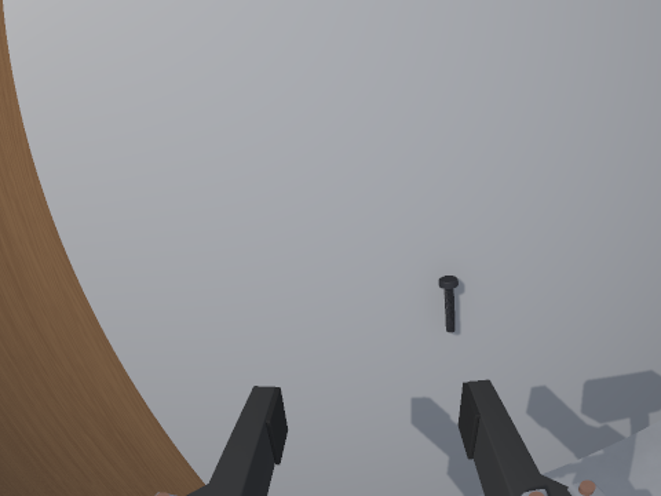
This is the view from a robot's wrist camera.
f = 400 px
The bolt seen at [449, 299] appears at a camera distance of 9 inches.
In camera coordinates, the surface at [583, 462] has a depth of 21 inches.
When the surface at [291, 55] and the surface at [416, 452] are compared by distance to the camera, the closer is the surface at [291, 55].
A string stretched from the bolt seen at [449, 299] to the surface at [291, 55] would measure 6 inches.
Between the surface at [612, 14] and the surface at [636, 168], the one closer to the camera is the surface at [612, 14].
The Euclidean distance from the surface at [583, 462] to the surface at [636, 168] measures 23 inches.
Relative to the camera, the surface at [309, 254] sits at a depth of 9 inches.
